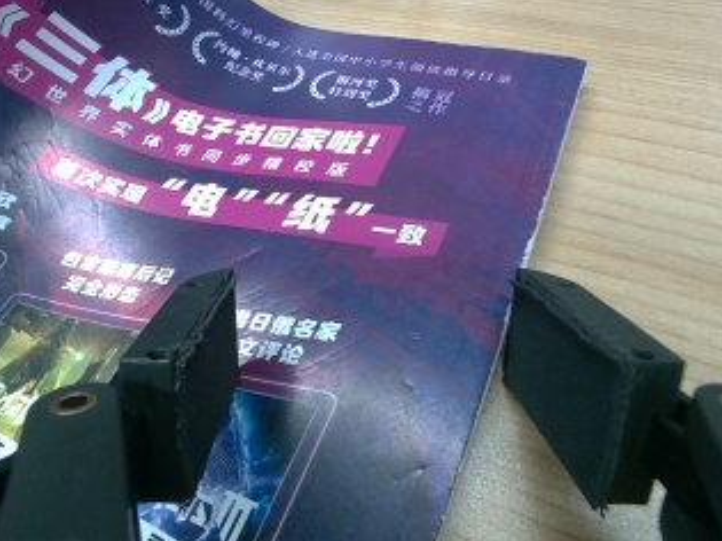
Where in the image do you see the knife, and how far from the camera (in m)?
not in frame
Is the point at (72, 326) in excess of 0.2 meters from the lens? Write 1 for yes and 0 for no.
0
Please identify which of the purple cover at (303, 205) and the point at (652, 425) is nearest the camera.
point at (652, 425)
